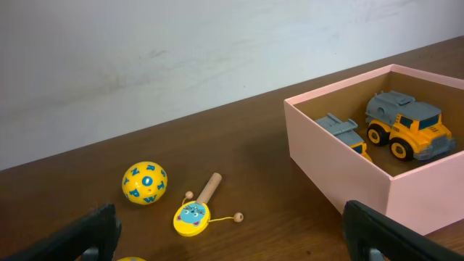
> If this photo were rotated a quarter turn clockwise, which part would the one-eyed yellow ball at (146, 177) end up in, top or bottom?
Top.
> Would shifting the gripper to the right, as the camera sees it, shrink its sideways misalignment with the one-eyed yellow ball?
No.
